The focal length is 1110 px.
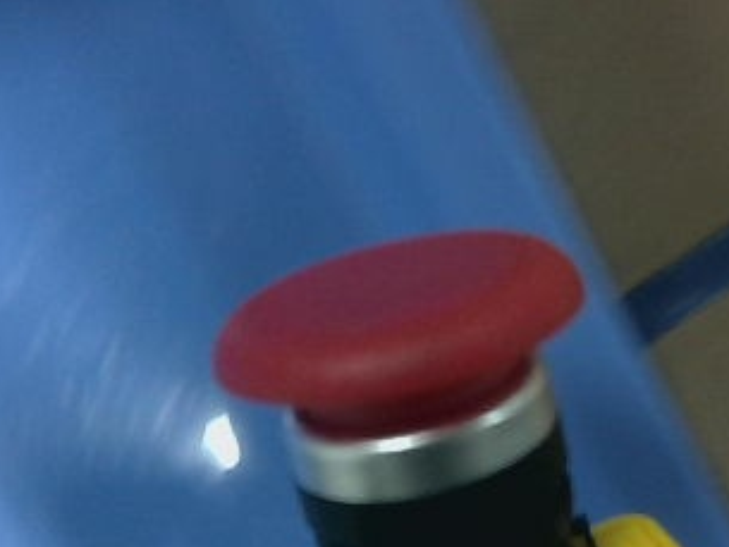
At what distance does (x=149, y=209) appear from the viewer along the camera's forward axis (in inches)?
8.30

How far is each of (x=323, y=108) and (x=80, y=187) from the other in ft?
0.157

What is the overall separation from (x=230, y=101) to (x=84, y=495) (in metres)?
0.079

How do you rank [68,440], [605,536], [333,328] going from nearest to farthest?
[333,328]
[605,536]
[68,440]

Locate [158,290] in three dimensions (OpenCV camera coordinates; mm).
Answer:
(-38, 3, 210)

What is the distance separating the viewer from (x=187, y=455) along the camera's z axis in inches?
8.18

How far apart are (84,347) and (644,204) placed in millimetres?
111

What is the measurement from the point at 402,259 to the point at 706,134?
0.350 feet

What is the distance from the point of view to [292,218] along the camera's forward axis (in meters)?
0.212

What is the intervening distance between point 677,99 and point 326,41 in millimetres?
69

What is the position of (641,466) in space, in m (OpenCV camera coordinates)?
(0.055, 0.038, 0.213)

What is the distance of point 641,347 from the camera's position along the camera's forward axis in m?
0.215

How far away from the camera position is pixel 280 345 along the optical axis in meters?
0.122

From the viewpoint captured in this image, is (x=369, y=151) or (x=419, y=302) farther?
(x=369, y=151)

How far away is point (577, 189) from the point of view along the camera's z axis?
8.53 inches

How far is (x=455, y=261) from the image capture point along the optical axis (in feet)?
0.427

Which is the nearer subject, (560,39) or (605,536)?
(605,536)

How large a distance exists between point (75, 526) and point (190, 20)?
0.097 metres

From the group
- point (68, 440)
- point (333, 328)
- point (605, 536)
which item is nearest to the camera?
point (333, 328)

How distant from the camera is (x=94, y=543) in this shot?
0.676ft

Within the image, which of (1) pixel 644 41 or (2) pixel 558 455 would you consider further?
(1) pixel 644 41

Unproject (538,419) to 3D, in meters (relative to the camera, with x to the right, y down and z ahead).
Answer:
(0.020, 0.016, 0.123)

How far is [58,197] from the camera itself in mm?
210
